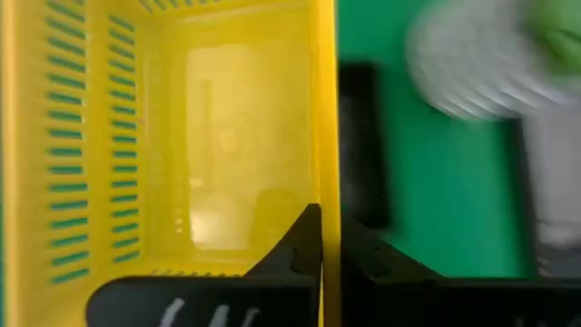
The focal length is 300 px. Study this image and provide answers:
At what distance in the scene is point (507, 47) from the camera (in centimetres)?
21.9

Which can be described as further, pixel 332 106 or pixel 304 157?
pixel 304 157

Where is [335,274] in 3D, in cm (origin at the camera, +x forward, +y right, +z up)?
(7.9, 1.2, -3.0)

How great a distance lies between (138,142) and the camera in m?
0.182

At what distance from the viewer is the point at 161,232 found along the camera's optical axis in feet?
0.608

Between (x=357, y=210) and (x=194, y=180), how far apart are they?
159 millimetres

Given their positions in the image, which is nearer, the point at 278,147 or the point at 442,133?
the point at 278,147

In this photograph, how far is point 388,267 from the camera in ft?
0.198

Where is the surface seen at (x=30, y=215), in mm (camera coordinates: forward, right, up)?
(122, -110, -21)

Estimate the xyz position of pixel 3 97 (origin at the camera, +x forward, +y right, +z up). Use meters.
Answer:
(0.117, -0.116, 0.027)

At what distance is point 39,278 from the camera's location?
12.4 cm

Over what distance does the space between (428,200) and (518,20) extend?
191 mm

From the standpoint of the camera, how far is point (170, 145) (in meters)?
0.188

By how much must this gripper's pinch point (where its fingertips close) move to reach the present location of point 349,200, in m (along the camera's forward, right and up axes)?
(0.176, 0.045, -0.016)

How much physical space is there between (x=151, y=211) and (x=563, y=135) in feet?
1.603

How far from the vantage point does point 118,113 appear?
16.9cm

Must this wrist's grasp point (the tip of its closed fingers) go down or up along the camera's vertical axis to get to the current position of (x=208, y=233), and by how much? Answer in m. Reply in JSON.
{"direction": "down", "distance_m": 0.024}

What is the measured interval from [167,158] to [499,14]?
0.260m

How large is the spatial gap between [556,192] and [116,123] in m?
0.492

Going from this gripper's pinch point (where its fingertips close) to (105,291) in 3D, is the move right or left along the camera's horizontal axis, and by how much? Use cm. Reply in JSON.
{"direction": "left", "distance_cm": 3.3}

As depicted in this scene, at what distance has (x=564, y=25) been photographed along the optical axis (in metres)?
0.186

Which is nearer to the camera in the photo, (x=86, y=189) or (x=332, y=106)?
(x=332, y=106)

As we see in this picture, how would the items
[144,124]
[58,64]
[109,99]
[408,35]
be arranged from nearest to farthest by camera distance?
[58,64]
[109,99]
[144,124]
[408,35]

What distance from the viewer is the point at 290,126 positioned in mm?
177

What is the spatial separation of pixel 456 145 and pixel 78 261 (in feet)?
1.201

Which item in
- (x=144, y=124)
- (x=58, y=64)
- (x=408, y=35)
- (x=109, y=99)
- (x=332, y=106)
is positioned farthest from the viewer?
(x=408, y=35)

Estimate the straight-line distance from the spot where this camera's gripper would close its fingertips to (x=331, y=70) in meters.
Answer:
0.051
